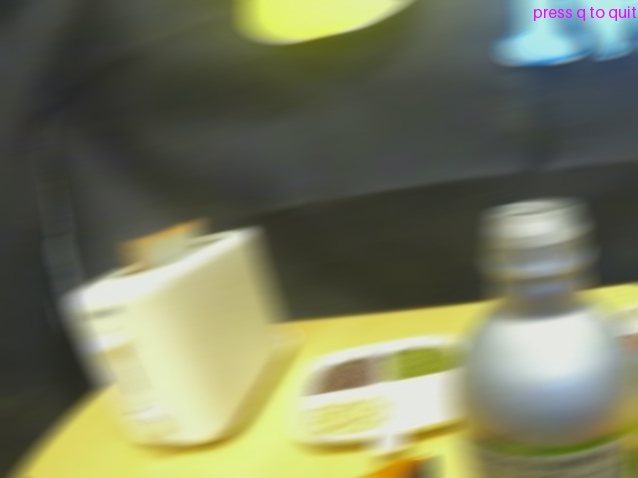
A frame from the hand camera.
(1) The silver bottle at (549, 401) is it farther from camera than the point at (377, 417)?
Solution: no
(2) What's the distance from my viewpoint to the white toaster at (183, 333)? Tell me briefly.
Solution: Estimated at 33.4 cm.
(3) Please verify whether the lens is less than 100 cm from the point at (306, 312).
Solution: yes
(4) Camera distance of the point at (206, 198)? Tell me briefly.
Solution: Depth: 67.9 cm.
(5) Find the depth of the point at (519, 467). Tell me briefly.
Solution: Around 9.3 cm.
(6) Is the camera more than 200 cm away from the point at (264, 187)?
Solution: no
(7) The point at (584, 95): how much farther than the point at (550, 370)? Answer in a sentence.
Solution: The gap is 42.5 cm.
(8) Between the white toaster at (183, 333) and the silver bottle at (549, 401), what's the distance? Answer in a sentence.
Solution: It comes to 29.8 cm.
